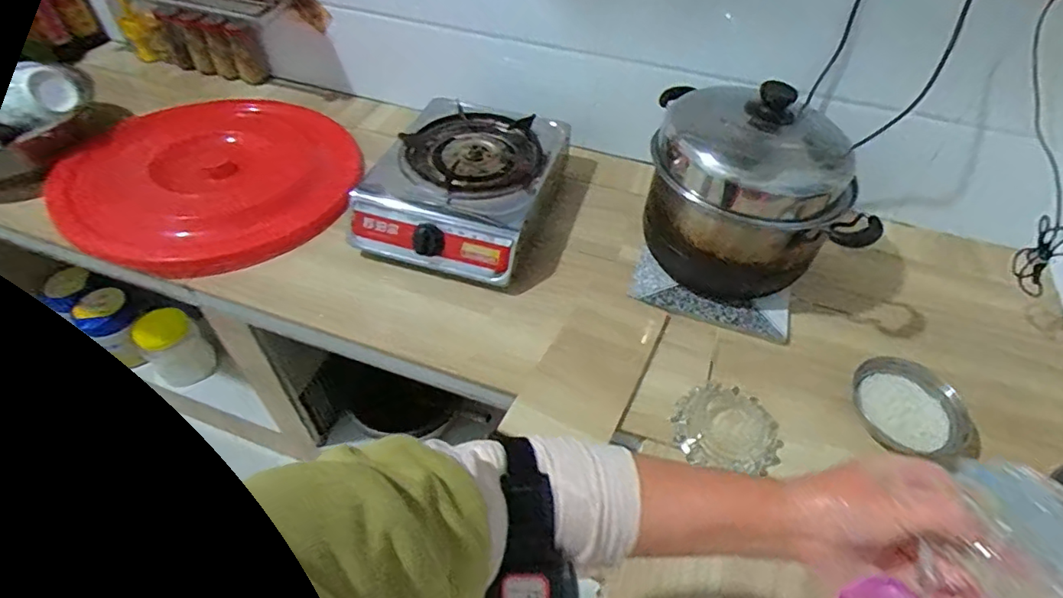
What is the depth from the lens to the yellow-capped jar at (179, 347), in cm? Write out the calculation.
Edges: (150, 311), (200, 382)
Physical size parallel to the image plane: about 21.1 cm
Size in pixels = sqrt((200 - 150)^2 + (382 - 311)^2) = 87 px
Focal length: about 550 px
Depth = focal length * physical size / size in pixels = 550 * 21.1 / 87 = 133.4 cm
